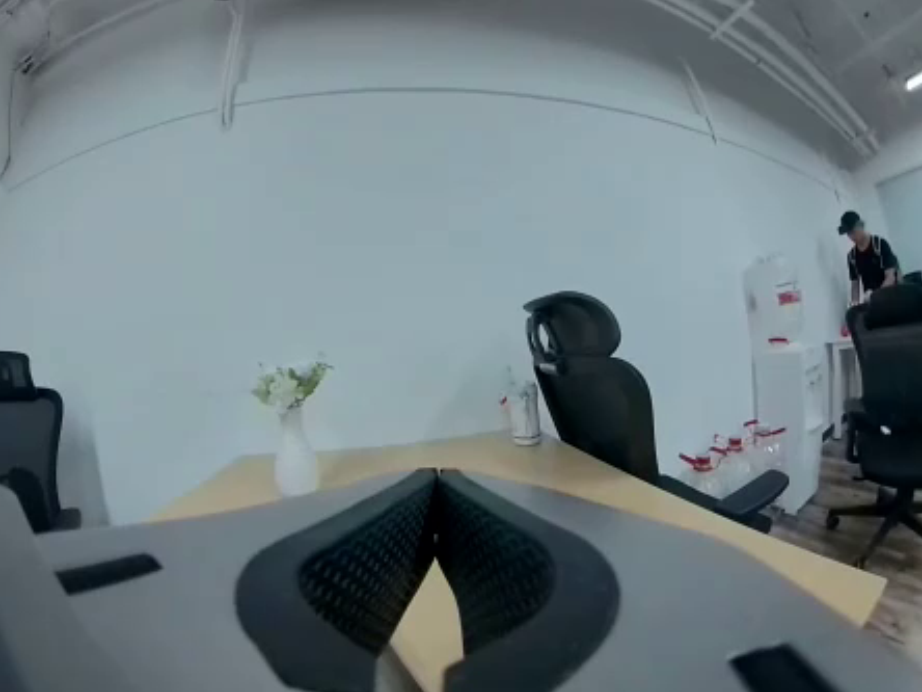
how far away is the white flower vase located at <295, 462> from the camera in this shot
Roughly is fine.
I'd estimate 24 in.
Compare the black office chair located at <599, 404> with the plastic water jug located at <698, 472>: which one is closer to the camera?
That would be the black office chair.
